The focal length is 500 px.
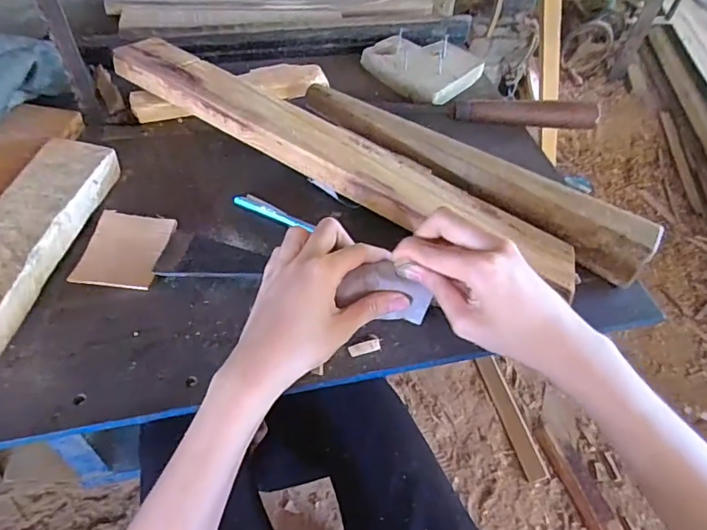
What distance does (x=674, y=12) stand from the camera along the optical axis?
6.529 ft

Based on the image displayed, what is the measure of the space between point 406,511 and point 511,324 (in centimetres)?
28.7

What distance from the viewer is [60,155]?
43.0cm

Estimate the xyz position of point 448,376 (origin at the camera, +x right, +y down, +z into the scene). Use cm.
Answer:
(22.9, 27.0, 121.8)

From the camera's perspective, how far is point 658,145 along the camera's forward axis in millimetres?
1851

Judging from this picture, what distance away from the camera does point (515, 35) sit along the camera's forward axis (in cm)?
147.9

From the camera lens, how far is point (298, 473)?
2.541 feet

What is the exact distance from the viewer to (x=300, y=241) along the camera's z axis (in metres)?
0.38

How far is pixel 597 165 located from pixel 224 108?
169.3 centimetres

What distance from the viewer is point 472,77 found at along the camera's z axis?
607mm

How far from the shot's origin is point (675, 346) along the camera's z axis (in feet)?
4.40

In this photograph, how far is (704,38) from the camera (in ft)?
6.57

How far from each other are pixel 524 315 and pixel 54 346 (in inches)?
12.52

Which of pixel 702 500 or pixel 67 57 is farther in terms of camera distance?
pixel 67 57

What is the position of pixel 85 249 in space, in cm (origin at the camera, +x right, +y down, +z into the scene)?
(-21.1, -1.2, 39.8)

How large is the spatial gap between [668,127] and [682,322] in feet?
2.87

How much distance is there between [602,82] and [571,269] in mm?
1965

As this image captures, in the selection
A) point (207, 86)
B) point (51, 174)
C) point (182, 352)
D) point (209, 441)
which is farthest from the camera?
point (207, 86)

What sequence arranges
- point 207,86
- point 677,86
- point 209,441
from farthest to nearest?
point 677,86, point 207,86, point 209,441

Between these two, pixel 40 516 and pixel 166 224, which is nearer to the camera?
pixel 166 224

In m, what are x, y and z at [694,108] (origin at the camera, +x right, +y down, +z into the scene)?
(1.234, -0.566, 1.827)

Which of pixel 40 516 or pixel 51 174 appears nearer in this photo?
pixel 51 174

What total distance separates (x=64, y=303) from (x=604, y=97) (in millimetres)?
2174
